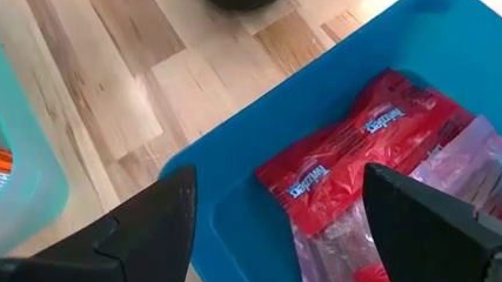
How close are the fingertips to the blue bin near (439, 37), distance-wise (mm)? A rough figure will do. -> 156 millimetres
